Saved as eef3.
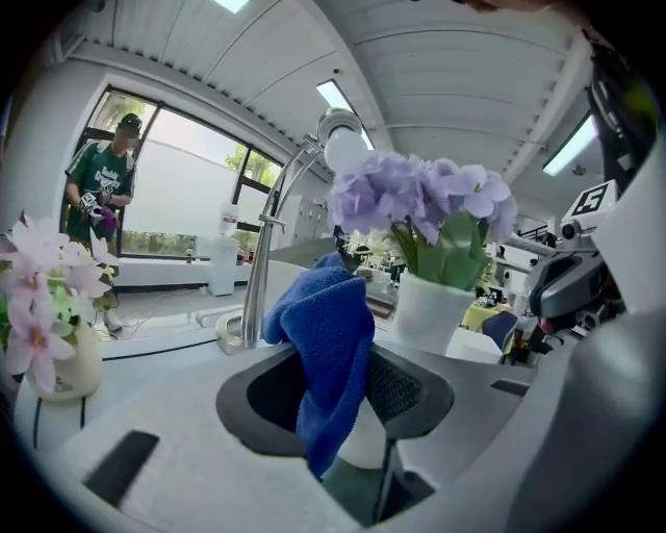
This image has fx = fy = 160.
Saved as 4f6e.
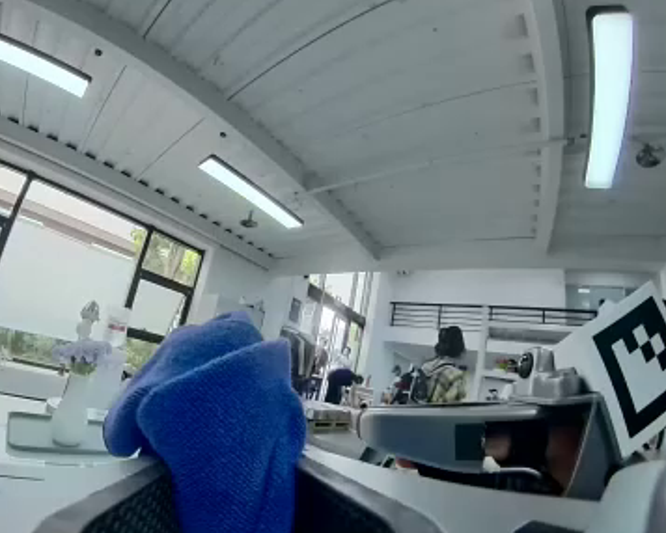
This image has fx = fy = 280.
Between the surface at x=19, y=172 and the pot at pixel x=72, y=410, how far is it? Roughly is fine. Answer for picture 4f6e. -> approximately 350 cm
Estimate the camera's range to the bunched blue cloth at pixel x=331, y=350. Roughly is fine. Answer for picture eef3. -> approximately 8 cm
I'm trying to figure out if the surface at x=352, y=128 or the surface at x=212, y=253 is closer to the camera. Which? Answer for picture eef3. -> the surface at x=352, y=128
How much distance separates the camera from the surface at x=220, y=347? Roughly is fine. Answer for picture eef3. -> approximately 23 cm
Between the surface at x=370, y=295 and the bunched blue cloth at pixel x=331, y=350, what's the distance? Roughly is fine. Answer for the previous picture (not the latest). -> approximately 342 cm
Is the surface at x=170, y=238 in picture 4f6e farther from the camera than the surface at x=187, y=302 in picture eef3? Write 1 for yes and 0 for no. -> 1
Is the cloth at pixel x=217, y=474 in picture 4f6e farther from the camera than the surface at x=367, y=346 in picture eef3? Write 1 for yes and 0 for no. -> 0
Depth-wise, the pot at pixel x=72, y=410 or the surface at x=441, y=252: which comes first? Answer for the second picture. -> the pot at pixel x=72, y=410
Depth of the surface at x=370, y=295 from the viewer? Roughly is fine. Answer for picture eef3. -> approximately 333 cm
